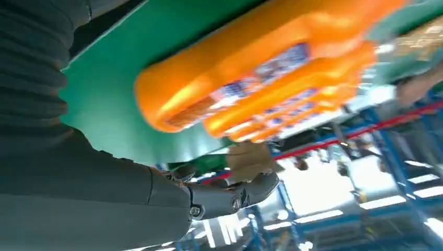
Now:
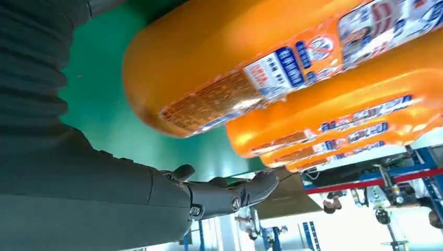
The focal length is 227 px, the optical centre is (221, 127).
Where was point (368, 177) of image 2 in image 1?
[326, 137]
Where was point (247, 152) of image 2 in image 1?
[218, 134]
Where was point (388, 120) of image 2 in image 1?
[311, 100]
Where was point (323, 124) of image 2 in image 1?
[265, 110]
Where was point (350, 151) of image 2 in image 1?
[295, 122]
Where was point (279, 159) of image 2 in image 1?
[243, 135]
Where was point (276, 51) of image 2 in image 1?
[227, 84]
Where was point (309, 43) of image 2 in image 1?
[243, 79]
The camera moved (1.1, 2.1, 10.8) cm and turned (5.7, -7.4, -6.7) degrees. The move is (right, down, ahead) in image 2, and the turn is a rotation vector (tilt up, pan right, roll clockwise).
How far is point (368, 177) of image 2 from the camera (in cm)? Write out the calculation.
Match in image 1: (326, 137)
Lens distortion: small
Corrected for the turn = (326, 137) rotated by (-5.7, 7.4, 6.7) degrees = (362, 176)
Shift in x = 362 - 368 = -6 px, too small to triangulate
Depth by eye: about 209.9 cm
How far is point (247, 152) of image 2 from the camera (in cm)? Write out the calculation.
Match in image 1: (218, 134)
Lens distortion: small
Corrected for the turn = (218, 134) rotated by (-5.7, 7.4, 6.7) degrees = (245, 158)
Shift in y = 158 - 152 = 6 px, too small to triangulate
Depth by eye: about 26.5 cm
